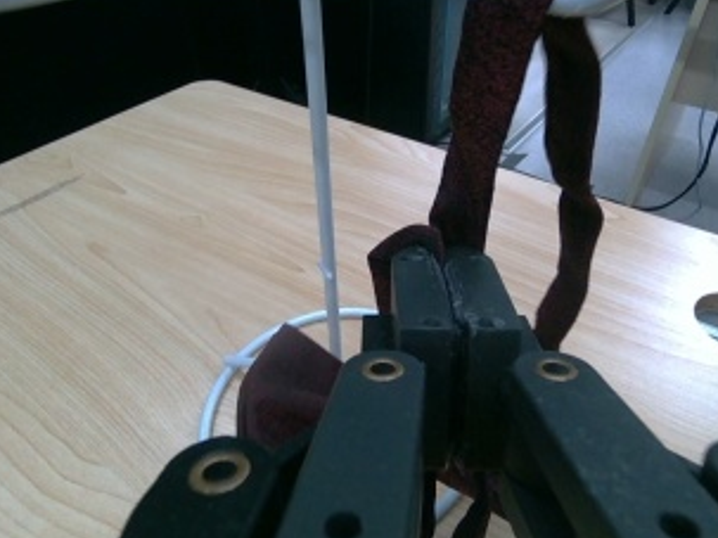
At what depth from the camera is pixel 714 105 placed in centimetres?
117.7

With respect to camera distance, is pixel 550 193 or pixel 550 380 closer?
pixel 550 380

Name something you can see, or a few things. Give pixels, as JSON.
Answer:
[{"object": "dark red fabric strap", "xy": [494, 131]}]

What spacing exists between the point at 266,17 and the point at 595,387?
53.29 inches

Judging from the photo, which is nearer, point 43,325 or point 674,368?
point 674,368

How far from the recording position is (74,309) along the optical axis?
1.059 feet

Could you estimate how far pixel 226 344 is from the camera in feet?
0.97

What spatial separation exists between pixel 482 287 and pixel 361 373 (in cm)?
3.4

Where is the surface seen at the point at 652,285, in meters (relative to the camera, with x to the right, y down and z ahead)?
(0.186, 0.010, 0.312)

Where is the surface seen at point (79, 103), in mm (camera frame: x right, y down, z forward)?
(-448, -268, 857)

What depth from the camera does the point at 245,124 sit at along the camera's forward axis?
1.637 ft

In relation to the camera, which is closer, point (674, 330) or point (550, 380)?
point (550, 380)

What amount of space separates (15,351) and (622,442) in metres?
0.33

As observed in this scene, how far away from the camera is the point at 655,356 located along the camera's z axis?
0.891 feet

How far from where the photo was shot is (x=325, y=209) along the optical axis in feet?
0.60

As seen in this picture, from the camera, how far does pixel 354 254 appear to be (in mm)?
348

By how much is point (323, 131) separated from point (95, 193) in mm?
322

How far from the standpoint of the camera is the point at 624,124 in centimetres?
188.2
